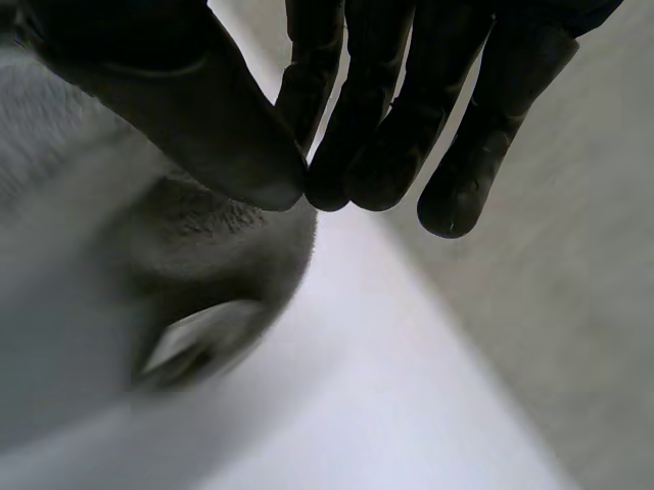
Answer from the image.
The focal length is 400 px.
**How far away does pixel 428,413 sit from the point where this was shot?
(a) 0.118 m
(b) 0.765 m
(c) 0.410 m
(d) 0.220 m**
c

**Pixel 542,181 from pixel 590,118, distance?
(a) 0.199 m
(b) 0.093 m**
b

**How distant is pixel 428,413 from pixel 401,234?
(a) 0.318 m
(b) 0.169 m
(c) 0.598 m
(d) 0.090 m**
a

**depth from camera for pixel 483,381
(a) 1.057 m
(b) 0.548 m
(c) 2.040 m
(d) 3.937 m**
b

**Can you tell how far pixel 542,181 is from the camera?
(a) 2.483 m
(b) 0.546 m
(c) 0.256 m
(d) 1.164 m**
b

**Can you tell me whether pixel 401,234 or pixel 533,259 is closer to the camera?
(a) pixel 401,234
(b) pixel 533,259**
b

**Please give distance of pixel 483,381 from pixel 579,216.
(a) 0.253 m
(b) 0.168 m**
a

